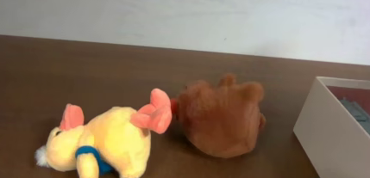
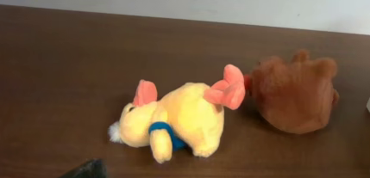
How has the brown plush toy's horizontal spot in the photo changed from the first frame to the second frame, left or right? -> right
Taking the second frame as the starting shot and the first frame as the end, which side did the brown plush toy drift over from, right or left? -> right
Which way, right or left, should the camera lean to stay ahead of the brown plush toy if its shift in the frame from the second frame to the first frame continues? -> left
